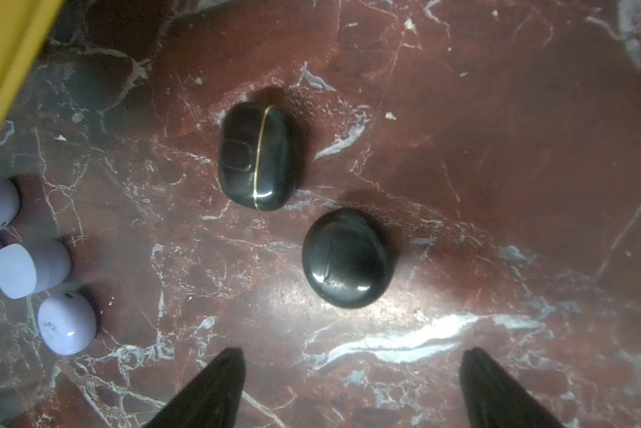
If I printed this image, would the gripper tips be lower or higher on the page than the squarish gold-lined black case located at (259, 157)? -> lower
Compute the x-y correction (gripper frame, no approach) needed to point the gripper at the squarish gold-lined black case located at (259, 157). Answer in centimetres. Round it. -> 5cm to the left; 5cm up
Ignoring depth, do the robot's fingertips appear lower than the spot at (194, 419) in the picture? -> no
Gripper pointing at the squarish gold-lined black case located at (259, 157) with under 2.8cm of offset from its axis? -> no
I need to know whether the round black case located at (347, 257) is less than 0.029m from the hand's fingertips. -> no
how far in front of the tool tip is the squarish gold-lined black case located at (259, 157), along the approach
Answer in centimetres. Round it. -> 7cm
